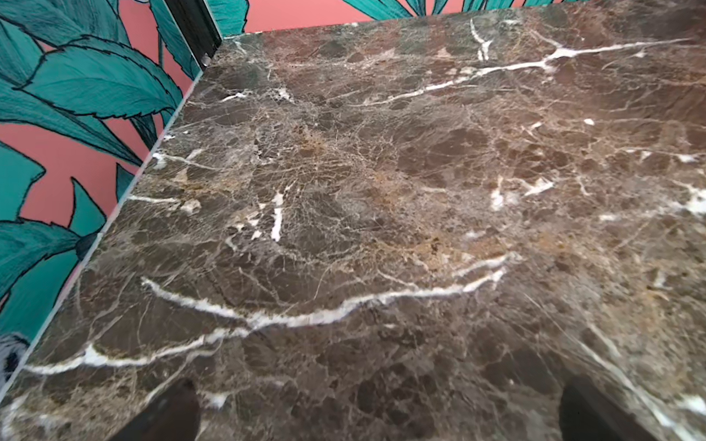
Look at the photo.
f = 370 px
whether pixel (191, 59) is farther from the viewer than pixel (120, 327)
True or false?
true
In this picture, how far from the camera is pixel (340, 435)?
7.2 inches, roughly.
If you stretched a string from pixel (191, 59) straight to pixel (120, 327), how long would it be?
The distance is about 13.8 inches.
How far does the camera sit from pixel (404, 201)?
Approximately 9.8 inches.
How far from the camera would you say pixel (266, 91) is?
13.9 inches or so.
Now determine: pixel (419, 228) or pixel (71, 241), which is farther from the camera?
The more distant is pixel (71, 241).
